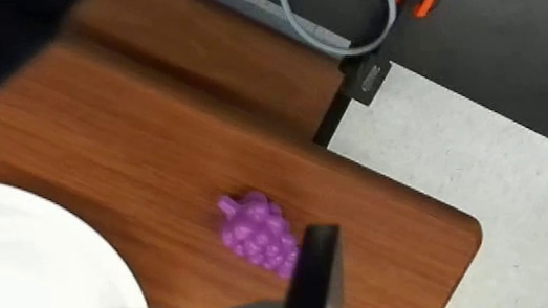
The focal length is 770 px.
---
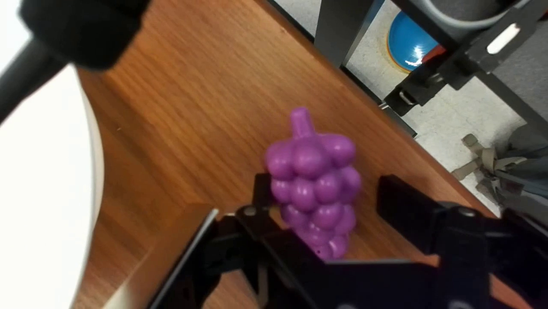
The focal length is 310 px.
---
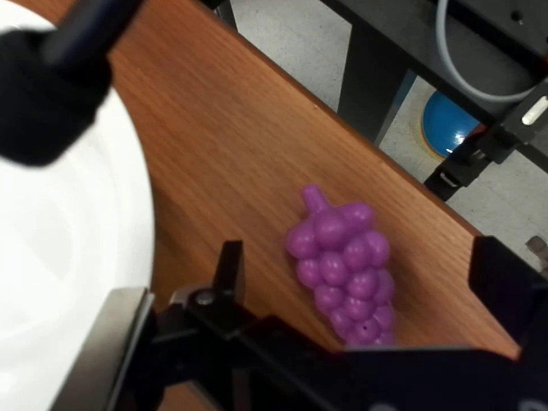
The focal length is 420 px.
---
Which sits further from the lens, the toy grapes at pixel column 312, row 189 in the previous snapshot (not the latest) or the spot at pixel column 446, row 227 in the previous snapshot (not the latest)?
the toy grapes at pixel column 312, row 189 in the previous snapshot (not the latest)
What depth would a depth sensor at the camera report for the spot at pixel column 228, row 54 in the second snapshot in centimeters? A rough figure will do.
roughly 17 cm
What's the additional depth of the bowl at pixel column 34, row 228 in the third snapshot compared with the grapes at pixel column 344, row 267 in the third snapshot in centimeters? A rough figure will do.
roughly 5 cm
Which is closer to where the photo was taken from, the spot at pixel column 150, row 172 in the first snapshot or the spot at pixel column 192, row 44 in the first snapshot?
the spot at pixel column 150, row 172 in the first snapshot
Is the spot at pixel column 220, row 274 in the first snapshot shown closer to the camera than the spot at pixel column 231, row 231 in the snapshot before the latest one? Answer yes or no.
no
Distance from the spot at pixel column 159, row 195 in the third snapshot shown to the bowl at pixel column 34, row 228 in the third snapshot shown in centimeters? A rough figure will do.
roughly 7 cm
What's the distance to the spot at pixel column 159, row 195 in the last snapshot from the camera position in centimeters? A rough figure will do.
roughly 23 cm
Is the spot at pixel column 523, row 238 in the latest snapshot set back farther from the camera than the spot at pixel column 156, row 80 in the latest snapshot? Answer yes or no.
yes
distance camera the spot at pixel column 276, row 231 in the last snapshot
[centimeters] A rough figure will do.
roughly 22 cm
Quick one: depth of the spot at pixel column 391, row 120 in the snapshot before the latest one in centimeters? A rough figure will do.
roughly 17 cm
